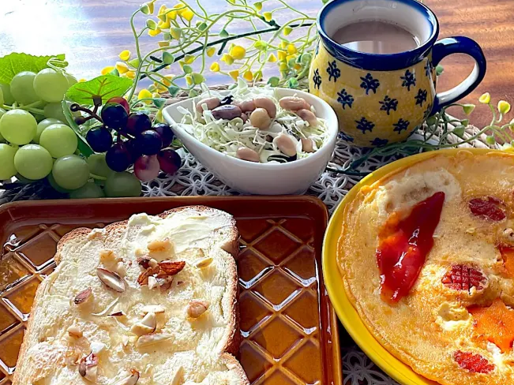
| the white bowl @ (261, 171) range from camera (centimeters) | 56 |
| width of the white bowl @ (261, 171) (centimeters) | 9 |
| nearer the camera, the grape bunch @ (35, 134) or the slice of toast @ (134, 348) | slice of toast |
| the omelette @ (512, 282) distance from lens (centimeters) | 52 |
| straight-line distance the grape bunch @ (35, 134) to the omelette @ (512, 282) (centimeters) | 31 |
